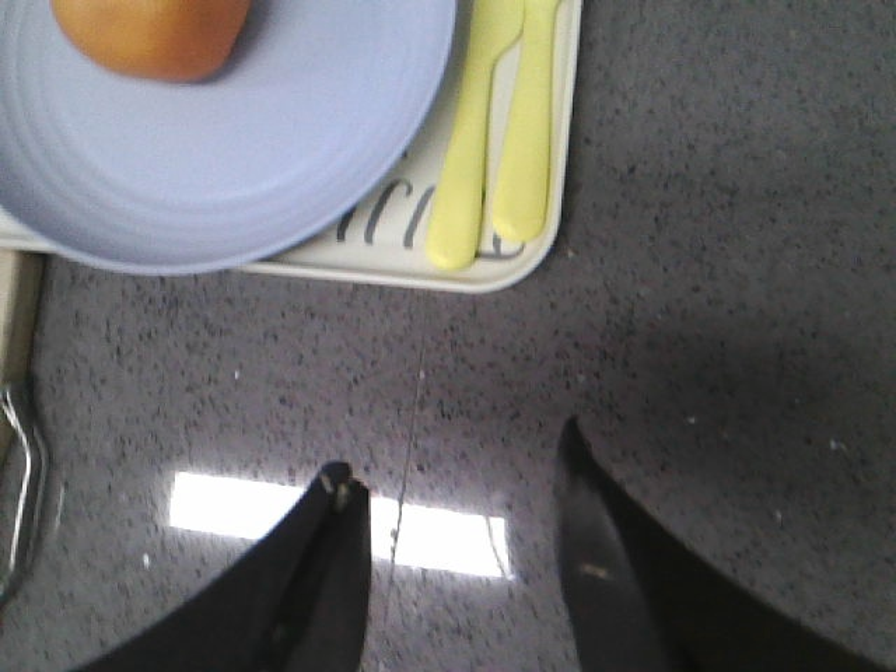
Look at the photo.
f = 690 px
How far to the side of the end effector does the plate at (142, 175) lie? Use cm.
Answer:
Approximately 13.7 cm left.
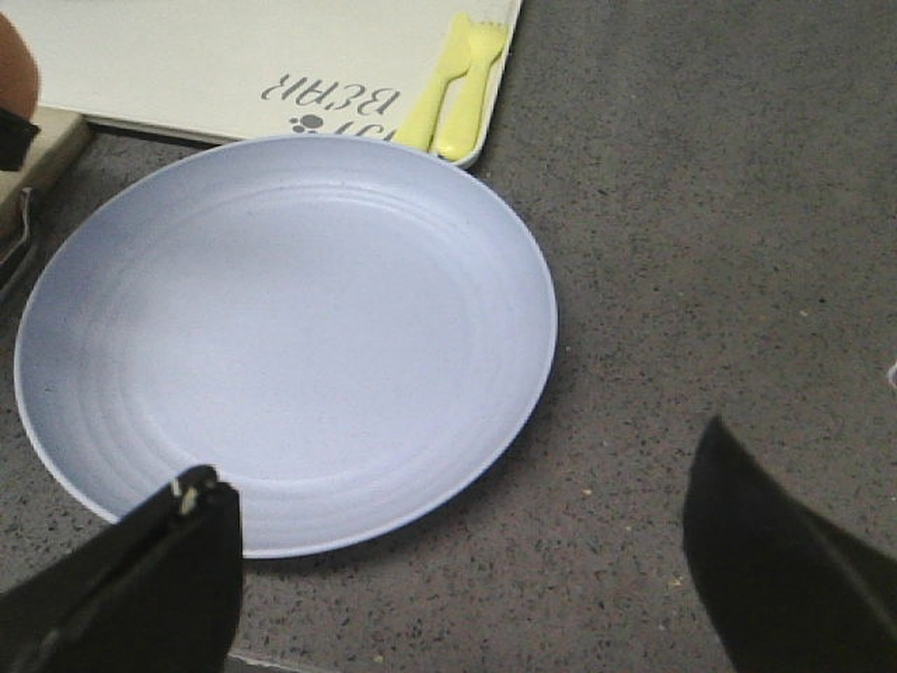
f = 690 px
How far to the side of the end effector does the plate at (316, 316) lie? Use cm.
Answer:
Approximately 6.6 cm left.
